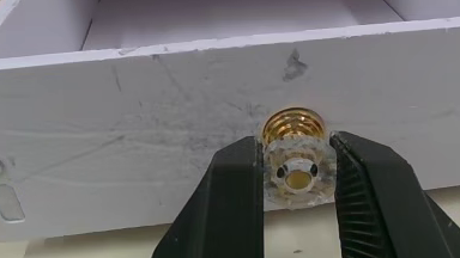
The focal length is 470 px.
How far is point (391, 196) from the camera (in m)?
0.070
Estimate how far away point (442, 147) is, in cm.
11.4
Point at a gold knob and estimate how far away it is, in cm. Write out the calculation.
Pixel: (296, 153)
Endpoints: (297, 107), (301, 208)
Size in pixels = √((301 − 297)² + (208 − 107)²) = 101 px
True size ≈ 2.1 cm
Distance from the camera = focal length × true size ÷ size in pixels = 470 × 2.1 ÷ 101 = 9.8 cm
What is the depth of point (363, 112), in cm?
10.6
